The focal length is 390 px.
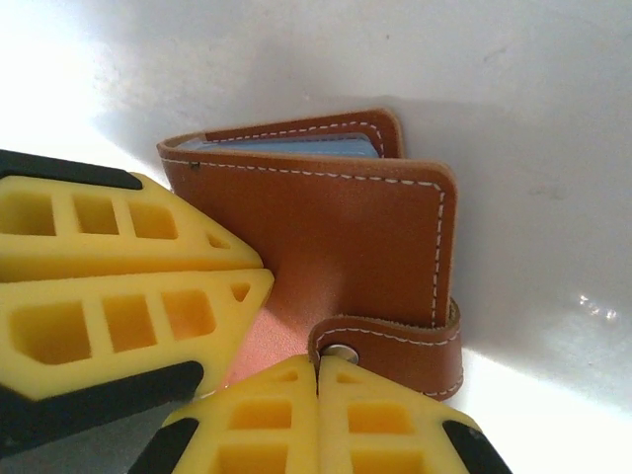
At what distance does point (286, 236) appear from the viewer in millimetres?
90

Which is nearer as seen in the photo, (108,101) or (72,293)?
(72,293)

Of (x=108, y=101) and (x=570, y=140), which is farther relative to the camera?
(x=108, y=101)

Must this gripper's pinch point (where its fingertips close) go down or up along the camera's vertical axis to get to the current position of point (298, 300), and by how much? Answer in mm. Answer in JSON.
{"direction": "up", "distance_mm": 17}

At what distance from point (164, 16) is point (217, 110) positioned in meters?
0.029

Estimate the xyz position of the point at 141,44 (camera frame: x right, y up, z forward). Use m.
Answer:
(-0.051, 0.057, 0.115)

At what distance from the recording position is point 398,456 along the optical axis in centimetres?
5.8

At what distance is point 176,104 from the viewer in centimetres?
11.7

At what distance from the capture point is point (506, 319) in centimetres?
8.9

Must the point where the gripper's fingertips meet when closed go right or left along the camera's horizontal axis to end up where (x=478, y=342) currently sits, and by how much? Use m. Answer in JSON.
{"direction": "right", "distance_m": 0.039}

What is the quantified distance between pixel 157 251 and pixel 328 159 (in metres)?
0.040

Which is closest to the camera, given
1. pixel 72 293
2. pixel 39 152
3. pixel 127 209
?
pixel 72 293

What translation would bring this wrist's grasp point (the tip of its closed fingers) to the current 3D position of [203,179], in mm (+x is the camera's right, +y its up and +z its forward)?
(-29, 48, 3)

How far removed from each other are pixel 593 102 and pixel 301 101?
59 millimetres

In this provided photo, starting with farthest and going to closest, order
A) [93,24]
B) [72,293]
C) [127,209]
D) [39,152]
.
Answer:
[39,152], [93,24], [127,209], [72,293]

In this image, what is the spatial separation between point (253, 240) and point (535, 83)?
6.8 centimetres

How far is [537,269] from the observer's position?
0.264 ft

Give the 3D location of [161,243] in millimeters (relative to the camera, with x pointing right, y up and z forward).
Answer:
(-33, -1, 83)

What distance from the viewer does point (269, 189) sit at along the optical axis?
0.283 feet

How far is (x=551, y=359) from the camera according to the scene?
0.087 metres

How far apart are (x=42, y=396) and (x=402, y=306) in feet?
0.208

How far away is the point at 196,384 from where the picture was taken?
0.067 m

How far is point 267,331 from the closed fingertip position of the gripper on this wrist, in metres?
0.027

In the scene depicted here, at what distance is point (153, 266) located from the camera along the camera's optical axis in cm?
8.0

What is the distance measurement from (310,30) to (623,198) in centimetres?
7.0

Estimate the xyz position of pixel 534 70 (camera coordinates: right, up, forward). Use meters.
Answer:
(0.039, 0.029, 0.067)

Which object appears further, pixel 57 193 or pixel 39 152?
pixel 39 152
